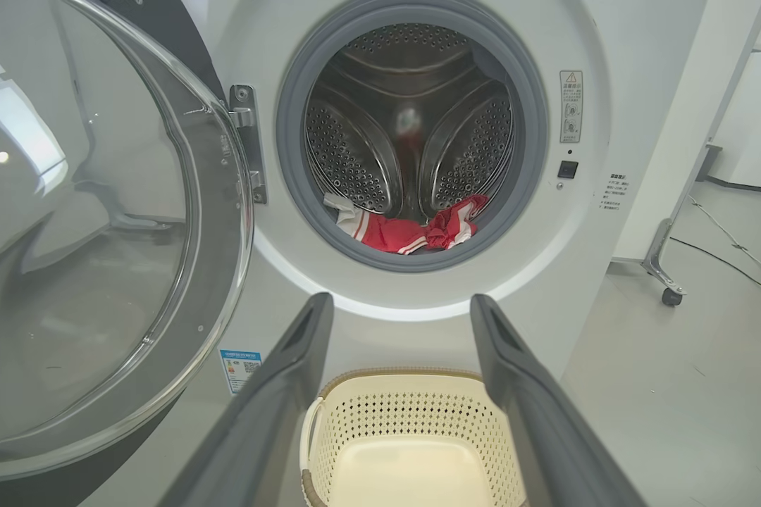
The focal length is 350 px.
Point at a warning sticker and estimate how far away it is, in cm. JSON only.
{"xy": [571, 76], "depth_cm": 37.8}
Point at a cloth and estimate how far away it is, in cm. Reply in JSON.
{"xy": [393, 234], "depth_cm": 51.9}
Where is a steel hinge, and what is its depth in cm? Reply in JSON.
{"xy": [242, 104], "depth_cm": 38.9}
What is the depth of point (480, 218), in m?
0.480
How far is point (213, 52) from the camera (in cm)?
35.7
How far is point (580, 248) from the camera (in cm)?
47.4
